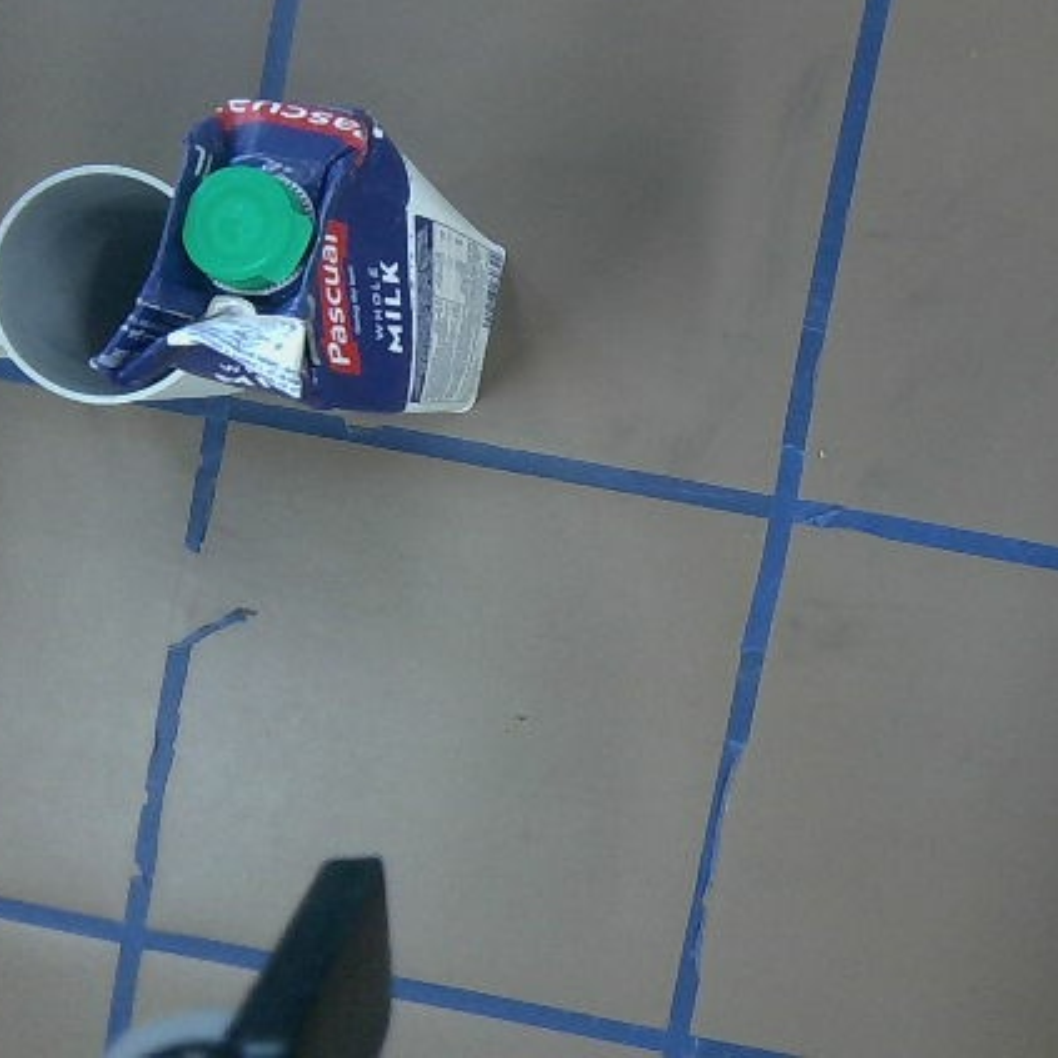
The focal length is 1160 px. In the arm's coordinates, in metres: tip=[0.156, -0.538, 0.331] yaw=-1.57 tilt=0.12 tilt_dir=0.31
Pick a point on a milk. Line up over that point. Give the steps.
Milk: pixel (331, 283)
Going straight down, the gripper lands at: (709, 596)
Error right in the image ≈ -0.103 m
Error up in the image ≈ 0.108 m
Image right, in the arm's axes = (cos(yaw), sin(yaw)) = (cos(-1.57), sin(-1.57)) = (0.001, -1.000)
Image up, in the arm's axes = (-sin(yaw), cos(yaw)) = (1.000, 0.001)
Move = error right * image right + error up * image up = -0.103 * (0.001, -1.000) + 0.108 * (1.000, 0.001) = (0.108, 0.103) m
Target = tip + move = (0.156, -0.538) + (0.108, 0.103) = (0.264, -0.435) m
Distance to move = sqrt(0.108^2 + 0.103^2) = 0.149 m
Lined up already (within 0.02 m)? 0.149 >= 0.02, so no
